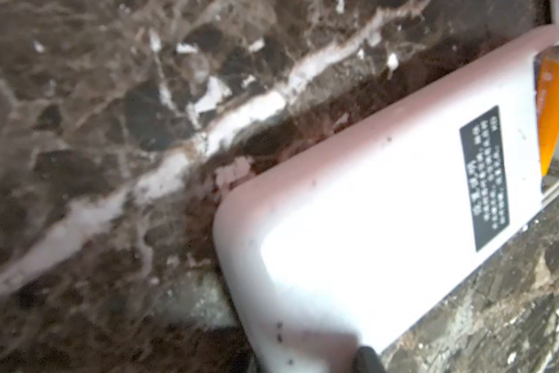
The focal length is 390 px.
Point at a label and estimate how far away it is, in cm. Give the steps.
Location: (486, 177)
Opposite edges: (479, 117), (492, 239)
Apparent size = √((492 - 479)² + (239 - 117)²) = 123 px
Real size ≈ 3.5 cm
Depth = focal length × real size / apparent size = 390 × 3.5 / 123 = 11.1 cm
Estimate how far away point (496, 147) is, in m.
0.11
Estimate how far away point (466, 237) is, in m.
0.11
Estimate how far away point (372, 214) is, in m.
0.09
